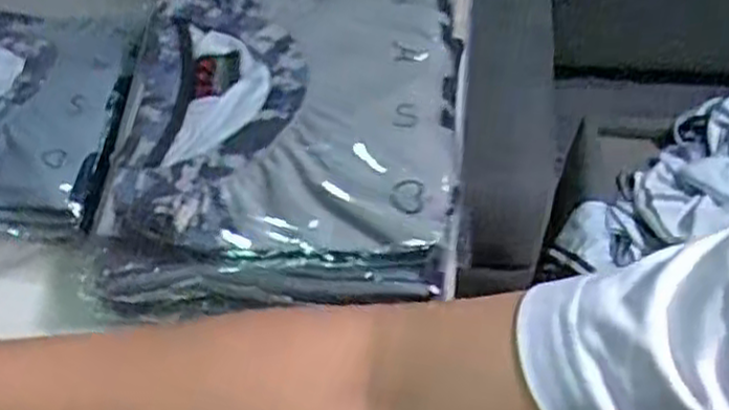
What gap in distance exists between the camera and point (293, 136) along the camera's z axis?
1.405 feet

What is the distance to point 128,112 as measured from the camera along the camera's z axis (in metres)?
0.475

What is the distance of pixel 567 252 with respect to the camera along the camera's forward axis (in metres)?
1.063

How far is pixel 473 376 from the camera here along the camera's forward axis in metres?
0.315

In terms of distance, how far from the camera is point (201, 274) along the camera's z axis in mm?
416

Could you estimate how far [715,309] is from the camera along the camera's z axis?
0.879 feet

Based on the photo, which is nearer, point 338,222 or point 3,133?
point 338,222

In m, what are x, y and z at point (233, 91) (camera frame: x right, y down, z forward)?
(-0.077, -0.066, 0.460)

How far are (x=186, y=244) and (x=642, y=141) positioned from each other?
1.058 m

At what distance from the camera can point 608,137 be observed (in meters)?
1.245

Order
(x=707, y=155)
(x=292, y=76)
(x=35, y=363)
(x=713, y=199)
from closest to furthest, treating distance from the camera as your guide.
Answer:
1. (x=35, y=363)
2. (x=292, y=76)
3. (x=713, y=199)
4. (x=707, y=155)

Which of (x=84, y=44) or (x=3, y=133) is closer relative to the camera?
(x=3, y=133)

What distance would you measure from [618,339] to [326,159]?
192 millimetres

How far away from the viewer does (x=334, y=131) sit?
43.4 cm

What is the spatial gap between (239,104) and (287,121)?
1.31 inches

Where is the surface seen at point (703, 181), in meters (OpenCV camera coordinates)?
(0.455, -0.030, 1.131)

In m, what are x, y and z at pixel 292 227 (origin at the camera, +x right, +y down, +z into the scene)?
(-0.037, 0.011, 0.401)

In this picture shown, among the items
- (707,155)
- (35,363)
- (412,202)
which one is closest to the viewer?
(35,363)

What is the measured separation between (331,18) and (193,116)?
0.349 ft

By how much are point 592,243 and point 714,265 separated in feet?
2.659

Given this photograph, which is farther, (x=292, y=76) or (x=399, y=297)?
(x=292, y=76)

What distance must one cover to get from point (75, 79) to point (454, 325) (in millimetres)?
342

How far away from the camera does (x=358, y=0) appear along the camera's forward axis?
20.08 inches
